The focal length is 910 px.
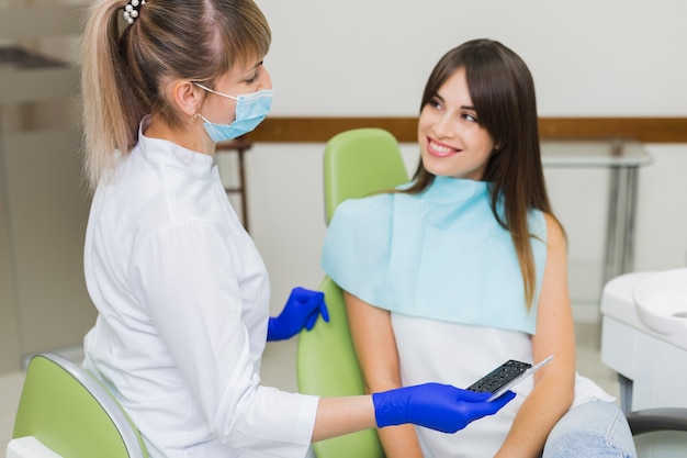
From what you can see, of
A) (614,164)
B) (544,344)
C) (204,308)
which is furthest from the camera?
(614,164)

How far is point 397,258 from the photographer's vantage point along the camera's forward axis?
1.89 metres

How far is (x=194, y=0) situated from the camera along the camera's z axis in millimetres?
1314

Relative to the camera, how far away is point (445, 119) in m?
1.83

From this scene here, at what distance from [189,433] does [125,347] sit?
168mm

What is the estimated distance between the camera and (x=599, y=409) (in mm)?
1695

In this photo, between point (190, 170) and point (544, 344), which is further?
point (544, 344)

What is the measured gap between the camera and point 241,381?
129 centimetres

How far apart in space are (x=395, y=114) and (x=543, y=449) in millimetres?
1936

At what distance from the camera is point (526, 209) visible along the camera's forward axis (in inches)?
74.4

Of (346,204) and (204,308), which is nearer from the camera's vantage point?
(204,308)

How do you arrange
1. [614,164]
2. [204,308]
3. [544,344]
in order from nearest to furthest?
[204,308] < [544,344] < [614,164]

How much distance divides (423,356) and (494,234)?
30 cm

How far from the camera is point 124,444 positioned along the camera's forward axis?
134 cm

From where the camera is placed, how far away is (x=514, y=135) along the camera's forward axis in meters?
1.85

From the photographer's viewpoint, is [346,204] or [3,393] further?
[3,393]

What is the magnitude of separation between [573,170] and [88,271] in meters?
2.39

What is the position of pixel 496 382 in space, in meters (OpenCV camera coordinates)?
(0.24, 0.24, 1.43)

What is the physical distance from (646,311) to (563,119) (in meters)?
1.81

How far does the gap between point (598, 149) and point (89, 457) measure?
2.33m

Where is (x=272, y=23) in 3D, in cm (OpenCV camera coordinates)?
(-26, -76, 336)

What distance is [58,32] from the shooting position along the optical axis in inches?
124

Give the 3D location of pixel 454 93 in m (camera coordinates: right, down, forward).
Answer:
(0.22, -0.27, 1.83)
